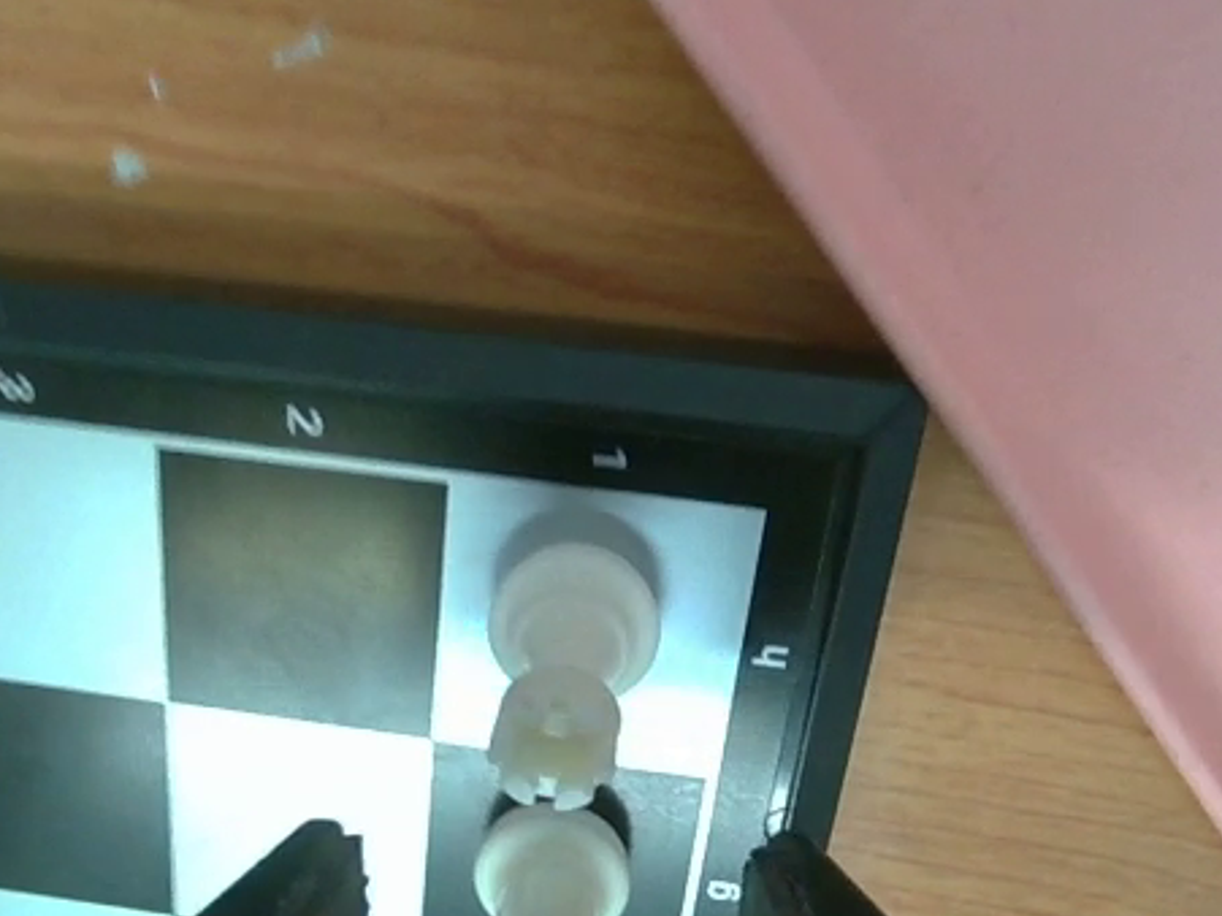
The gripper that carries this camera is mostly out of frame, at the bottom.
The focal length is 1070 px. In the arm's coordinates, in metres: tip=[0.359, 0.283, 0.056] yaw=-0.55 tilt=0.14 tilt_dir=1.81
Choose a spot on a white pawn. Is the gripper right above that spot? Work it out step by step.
White pawn: pixel (570, 613)
Going straight down, the gripper lands at: (587, 732)
Error right in the image: about -0.001 m
Error up in the image: about 0.019 m
Image right, in the arm's axes = (cos(yaw), sin(yaw)) = (cos(-0.55), sin(-0.55)) = (0.853, -0.523)
Image up, in the arm's axes = (-sin(yaw), cos(yaw)) = (0.523, 0.853)
Move = error right * image right + error up * image up = -0.001 * (0.853, -0.523) + 0.019 * (0.523, 0.853) = (0.009, 0.017) m
Target = tip + move = (0.359, 0.283) + (0.009, 0.017) = (0.368, 0.300) m
Length of the move = sqrt(0.009^2 + 0.017^2) = 0.019 m
Lined up (within 0.02 m)? 0.019 < 0.02, so yes
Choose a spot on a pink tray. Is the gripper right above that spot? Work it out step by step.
Pink tray: pixel (1082, 112)
Going straight down, the gripper lands at: (587, 732)
Error right in the image: about 0.048 m
Error up in the image: about 0.066 m
Image right, in the arm's axes = (cos(yaw), sin(yaw)) = (cos(-0.55), sin(-0.55)) = (0.853, -0.523)
Image up, in the arm's axes = (-sin(yaw), cos(yaw)) = (0.523, 0.853)
Move = error right * image right + error up * image up = 0.048 * (0.853, -0.523) + 0.066 * (0.523, 0.853) = (0.075, 0.031) m
Target = tip + move = (0.359, 0.283) + (0.075, 0.031) = (0.434, 0.314) m
Length of the move = sqrt(0.075^2 + 0.031^2) = 0.081 m
Lined up (within 0.02 m)? 0.081 >= 0.02, so no
